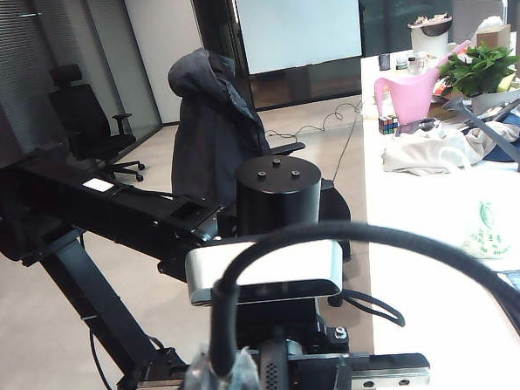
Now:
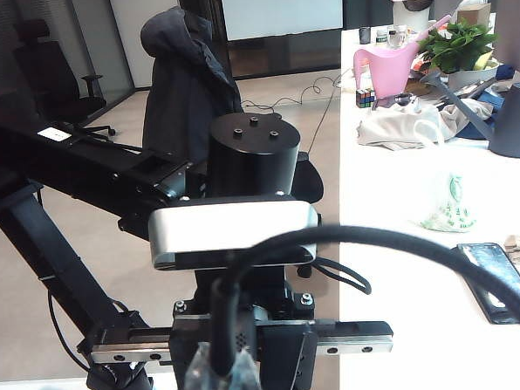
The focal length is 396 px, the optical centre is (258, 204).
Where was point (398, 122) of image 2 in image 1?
[423, 148]
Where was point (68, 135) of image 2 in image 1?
[110, 185]
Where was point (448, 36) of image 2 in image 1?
[469, 60]
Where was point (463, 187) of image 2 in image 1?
[494, 212]
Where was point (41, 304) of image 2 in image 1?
[78, 339]
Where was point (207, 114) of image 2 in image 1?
[232, 148]
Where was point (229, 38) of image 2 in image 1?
[251, 72]
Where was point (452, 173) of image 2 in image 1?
[481, 199]
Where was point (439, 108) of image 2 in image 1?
[464, 132]
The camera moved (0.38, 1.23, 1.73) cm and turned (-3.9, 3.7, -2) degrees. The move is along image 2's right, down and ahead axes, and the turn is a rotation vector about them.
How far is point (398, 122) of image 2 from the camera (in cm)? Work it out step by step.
Same point in image 1: (423, 148)
Lens distortion: small
Corrected for the turn = (423, 148) rotated by (3.9, -3.7, 2) degrees = (398, 127)
Shift in y = 127 - 122 = 5 px, too small to triangulate
Depth ~ 117.8 cm
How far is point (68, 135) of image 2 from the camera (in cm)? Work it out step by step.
Same point in image 1: (110, 185)
Lens distortion: small
Corrected for the turn = (110, 185) rotated by (3.9, -3.7, 2) degrees = (80, 151)
Shift in y = 151 - 135 = 16 px
Pixels from centre = 151 - 204 = -53 px
Depth = (focal length * move down - pixels from centre * move ahead) / shift = (396 * 1.23 - (-53) * 1.73) / 16 = (487.08 - (-91.69)) / 16 = 578.77 / 16 = 36.2 cm
